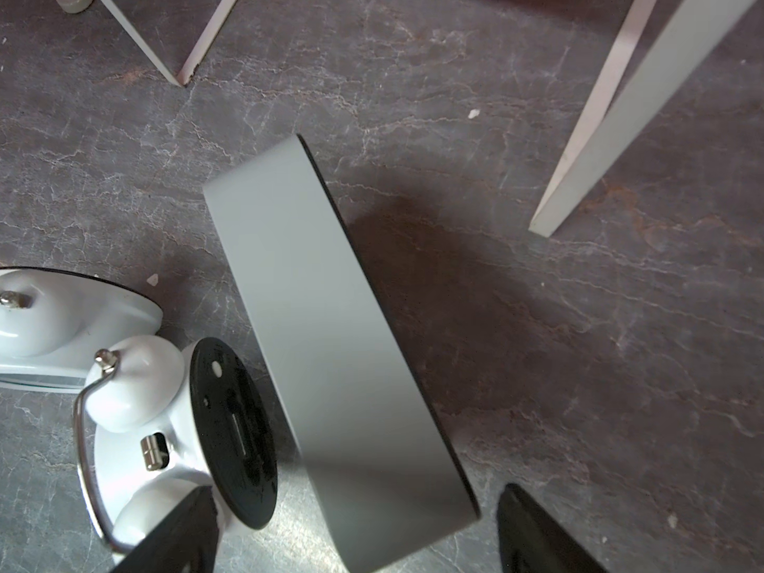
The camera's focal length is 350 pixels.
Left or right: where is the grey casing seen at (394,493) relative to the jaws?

The grey casing seen at (394,493)? right.

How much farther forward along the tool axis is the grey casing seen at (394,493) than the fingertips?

6 mm in the pointing direction.

